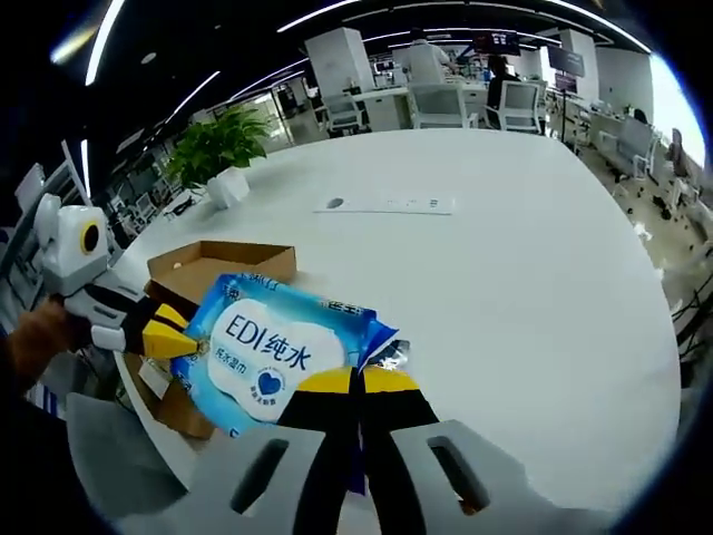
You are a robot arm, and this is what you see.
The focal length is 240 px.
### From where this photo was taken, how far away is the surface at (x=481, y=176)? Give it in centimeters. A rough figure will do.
45

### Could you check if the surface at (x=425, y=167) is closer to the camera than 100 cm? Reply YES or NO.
YES

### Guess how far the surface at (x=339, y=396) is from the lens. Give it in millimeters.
79

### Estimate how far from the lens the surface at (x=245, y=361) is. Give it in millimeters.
135

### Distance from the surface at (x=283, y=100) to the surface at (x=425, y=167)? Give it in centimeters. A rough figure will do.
657

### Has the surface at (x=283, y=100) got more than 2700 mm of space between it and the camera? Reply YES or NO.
YES

